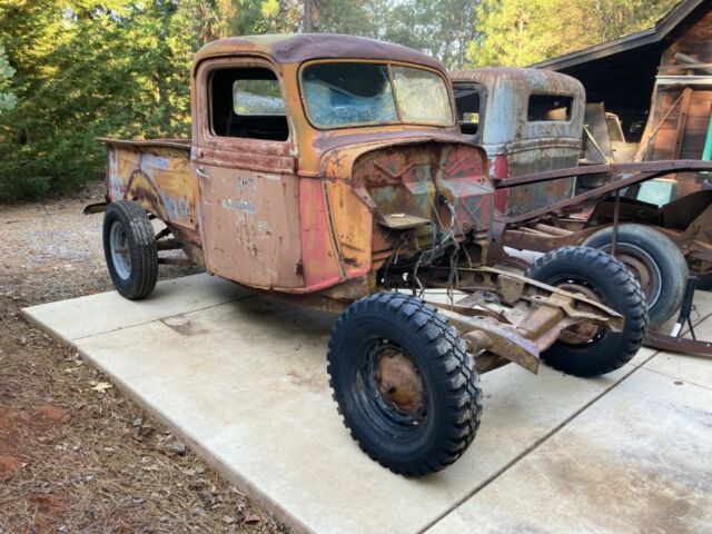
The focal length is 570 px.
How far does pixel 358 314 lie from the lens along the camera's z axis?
8.61 feet

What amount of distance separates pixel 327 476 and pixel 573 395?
1.64 meters

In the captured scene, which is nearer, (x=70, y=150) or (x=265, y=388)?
(x=265, y=388)

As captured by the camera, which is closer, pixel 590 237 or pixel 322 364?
pixel 322 364

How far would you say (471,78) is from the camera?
5.59 m

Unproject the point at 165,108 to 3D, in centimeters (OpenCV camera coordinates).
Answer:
(-384, -319, 1143)

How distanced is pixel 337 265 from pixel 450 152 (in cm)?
103

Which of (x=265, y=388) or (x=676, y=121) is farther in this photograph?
(x=676, y=121)

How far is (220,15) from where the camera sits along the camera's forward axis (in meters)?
14.6

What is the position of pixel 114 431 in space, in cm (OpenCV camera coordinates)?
(-131, 89, 307)

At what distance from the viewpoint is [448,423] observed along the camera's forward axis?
7.59 feet

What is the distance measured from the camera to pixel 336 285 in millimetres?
3365

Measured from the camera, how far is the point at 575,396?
3377mm

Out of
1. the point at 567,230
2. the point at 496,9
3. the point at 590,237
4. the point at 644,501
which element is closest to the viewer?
the point at 644,501

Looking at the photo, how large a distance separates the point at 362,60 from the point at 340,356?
193 cm

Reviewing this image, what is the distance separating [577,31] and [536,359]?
2248 cm

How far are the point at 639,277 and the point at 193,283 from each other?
382 centimetres

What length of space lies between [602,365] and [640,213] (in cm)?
176

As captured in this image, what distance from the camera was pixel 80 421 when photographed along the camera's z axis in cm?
315

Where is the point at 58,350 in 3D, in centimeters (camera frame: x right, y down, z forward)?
(-209, 59, 399)

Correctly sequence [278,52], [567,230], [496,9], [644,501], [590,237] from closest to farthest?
1. [644,501]
2. [278,52]
3. [590,237]
4. [567,230]
5. [496,9]

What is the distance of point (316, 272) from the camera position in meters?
3.38

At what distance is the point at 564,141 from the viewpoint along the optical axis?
631cm
